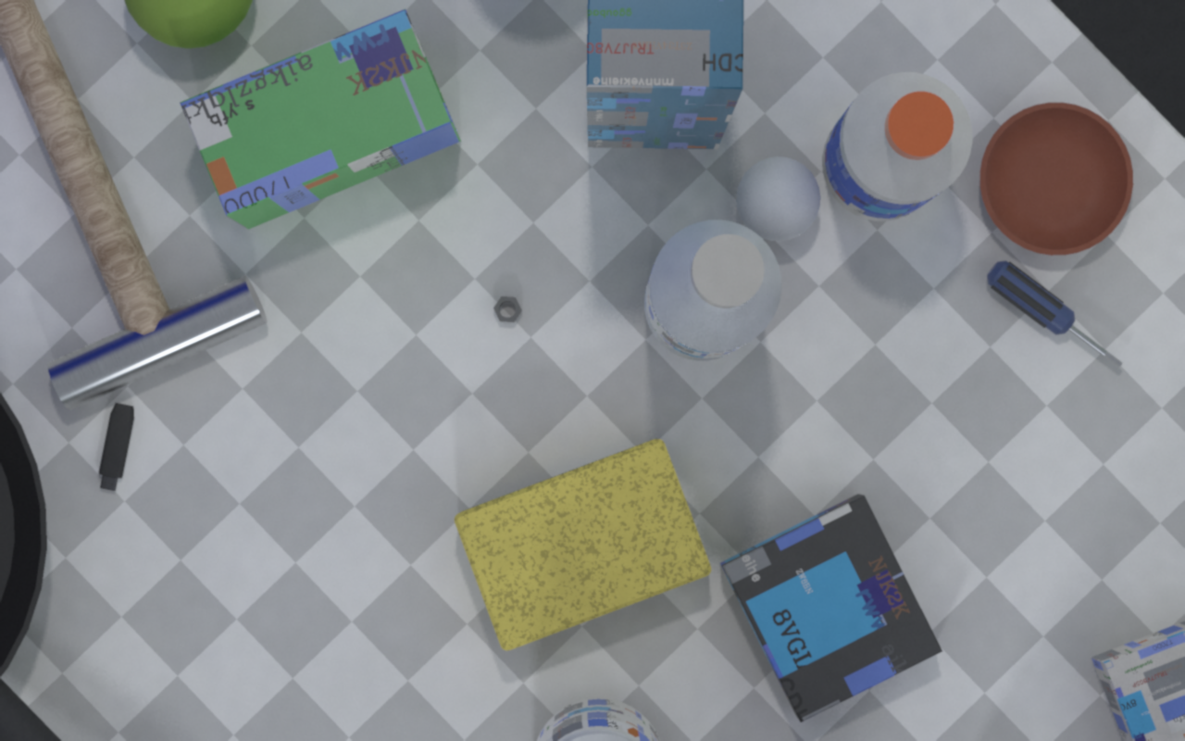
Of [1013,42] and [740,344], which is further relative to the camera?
[1013,42]

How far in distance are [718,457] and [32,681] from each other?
14.67 inches

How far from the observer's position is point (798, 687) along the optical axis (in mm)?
1131

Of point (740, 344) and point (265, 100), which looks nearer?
point (740, 344)

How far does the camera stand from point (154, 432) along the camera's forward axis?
1.164 m

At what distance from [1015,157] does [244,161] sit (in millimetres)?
394

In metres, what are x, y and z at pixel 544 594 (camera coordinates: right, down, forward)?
(-0.024, 0.112, 1.124)

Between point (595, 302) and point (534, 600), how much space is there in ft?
0.522

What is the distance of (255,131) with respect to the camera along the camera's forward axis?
3.601 ft

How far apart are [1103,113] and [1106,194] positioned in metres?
0.044

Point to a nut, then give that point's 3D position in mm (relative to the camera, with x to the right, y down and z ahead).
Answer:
(514,302), at (-40, -35, 1159)

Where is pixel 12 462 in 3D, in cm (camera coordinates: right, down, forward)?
(-29.5, 4.7, 114.3)

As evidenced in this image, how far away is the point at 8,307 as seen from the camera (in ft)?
3.826

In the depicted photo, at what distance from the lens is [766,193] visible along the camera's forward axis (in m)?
1.126

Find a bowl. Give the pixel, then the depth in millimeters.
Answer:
[1056,179], 1163 millimeters

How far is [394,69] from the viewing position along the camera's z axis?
1.098 metres

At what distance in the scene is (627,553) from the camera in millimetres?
1124

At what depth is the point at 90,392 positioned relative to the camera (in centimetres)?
114.3
